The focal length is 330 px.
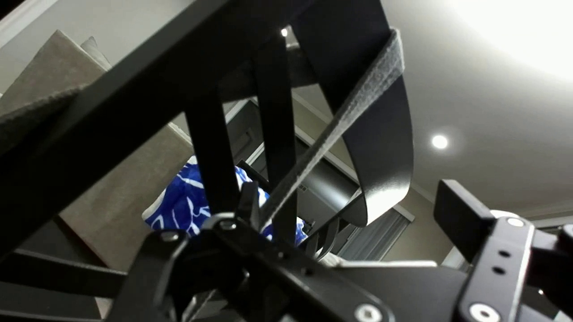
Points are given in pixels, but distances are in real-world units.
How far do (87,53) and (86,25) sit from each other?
168.6cm

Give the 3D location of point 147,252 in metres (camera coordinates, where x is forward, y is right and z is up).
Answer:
(0.099, -0.043, -0.027)

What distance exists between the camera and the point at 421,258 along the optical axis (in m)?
4.289

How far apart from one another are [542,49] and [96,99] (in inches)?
99.79

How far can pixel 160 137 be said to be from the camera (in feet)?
5.046

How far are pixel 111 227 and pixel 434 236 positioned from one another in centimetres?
402.4

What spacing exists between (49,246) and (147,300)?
614 mm

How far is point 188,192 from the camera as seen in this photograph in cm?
138.8

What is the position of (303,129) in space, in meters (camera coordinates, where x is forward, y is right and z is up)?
(5.016, 0.231, 0.492)

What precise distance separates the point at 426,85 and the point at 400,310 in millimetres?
3227

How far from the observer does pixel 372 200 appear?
0.910ft

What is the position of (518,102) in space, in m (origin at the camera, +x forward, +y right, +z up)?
(2.413, 1.684, 0.434)

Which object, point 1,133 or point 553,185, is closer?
point 1,133

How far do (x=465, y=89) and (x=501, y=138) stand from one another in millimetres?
570

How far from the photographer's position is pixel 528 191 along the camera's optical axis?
122.91 inches

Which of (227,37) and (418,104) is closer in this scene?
(227,37)

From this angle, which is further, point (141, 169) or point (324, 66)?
point (141, 169)

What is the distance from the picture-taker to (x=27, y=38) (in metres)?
2.644

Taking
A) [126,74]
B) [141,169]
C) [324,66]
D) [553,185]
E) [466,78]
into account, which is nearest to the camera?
[126,74]

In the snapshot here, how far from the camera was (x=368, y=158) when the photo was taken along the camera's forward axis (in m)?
0.233

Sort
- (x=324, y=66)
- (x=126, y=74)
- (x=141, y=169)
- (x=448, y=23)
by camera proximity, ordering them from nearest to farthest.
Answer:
(x=126, y=74) → (x=324, y=66) → (x=141, y=169) → (x=448, y=23)

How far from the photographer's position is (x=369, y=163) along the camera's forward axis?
23.8 centimetres

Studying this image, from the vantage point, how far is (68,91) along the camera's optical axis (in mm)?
143
